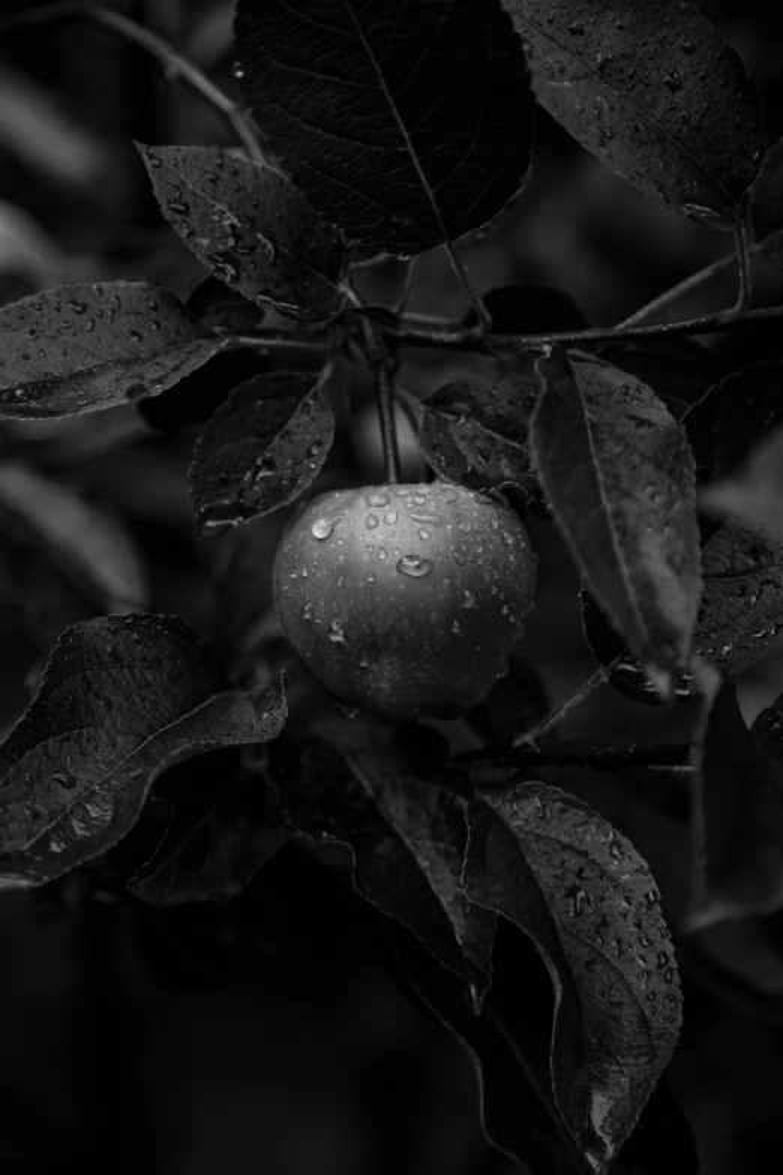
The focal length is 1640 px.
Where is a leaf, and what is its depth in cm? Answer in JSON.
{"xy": [623, 503], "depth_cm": 33.3}
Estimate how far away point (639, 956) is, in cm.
37.3
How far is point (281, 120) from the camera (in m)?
0.392
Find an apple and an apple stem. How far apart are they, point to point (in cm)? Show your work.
Apple: pixel (405, 595), depth ≈ 39.7 cm
Apple stem: pixel (384, 395), depth ≈ 43.4 cm
Gap in the image plane ≈ 5.3 cm
Depth gap = 43.4 - 39.7 = 3.7 cm
Total distance = √(gap in the image plane² + depth gap²) = √(5.3² + 3.7²) = 6.5 cm
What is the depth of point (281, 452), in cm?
42.1
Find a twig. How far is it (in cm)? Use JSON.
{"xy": [590, 755], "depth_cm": 42.4}
